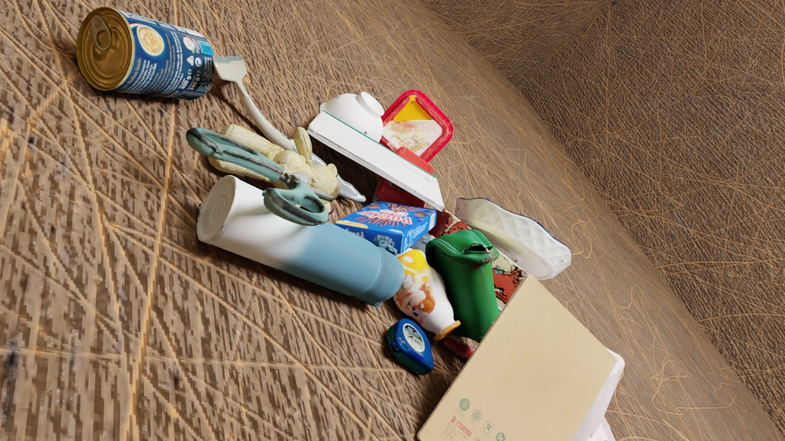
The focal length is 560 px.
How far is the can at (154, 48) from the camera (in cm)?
56.6
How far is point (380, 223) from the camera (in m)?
0.70
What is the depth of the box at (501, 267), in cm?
81.8
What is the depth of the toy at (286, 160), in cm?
62.6
